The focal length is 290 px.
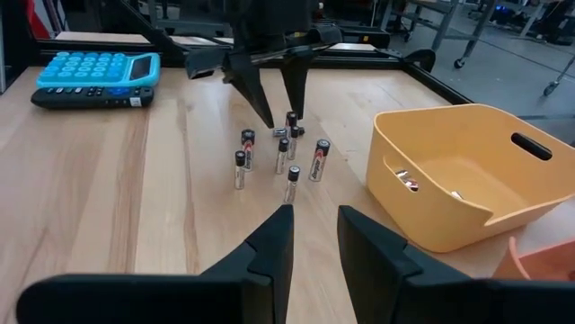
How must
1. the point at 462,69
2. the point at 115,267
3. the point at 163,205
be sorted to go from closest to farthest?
1. the point at 115,267
2. the point at 163,205
3. the point at 462,69

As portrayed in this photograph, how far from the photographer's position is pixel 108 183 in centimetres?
28.6

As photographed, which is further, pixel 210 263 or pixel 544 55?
pixel 544 55

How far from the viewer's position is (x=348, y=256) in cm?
9.0

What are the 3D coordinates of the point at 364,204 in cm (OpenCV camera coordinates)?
(8.0, 4.4, 31.0)

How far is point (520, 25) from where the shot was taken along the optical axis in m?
4.71

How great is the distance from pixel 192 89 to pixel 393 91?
374mm

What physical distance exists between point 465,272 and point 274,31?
27.9cm

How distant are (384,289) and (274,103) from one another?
0.42 meters

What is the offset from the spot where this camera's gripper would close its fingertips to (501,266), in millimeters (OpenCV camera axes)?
(130, 50, 81)

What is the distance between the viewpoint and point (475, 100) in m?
2.81

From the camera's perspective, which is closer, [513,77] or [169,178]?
[169,178]

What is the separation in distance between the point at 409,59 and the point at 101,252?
68.0 centimetres

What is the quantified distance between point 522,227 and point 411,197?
0.16 m

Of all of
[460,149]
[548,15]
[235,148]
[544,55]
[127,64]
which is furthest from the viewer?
[548,15]

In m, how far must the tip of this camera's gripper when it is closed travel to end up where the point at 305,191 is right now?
0.21

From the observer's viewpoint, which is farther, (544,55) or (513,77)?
(544,55)

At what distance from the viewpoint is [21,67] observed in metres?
0.44

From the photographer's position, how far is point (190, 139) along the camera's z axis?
1.180ft

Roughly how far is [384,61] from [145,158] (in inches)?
21.39

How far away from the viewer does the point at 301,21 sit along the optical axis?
10.74 inches

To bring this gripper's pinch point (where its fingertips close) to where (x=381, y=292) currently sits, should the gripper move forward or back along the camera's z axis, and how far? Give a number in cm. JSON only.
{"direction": "back", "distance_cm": 4.2}

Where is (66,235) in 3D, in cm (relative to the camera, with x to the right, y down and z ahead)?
(-18.3, 5.9, 23.6)

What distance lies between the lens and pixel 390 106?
20.10 inches

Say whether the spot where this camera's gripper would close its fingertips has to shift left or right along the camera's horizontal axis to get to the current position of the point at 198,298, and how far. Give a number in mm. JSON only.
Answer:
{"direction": "left", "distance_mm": 21}

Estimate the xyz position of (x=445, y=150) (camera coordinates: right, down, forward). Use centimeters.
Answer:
(20.6, -1.6, 38.1)

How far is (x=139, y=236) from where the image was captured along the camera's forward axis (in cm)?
24.5
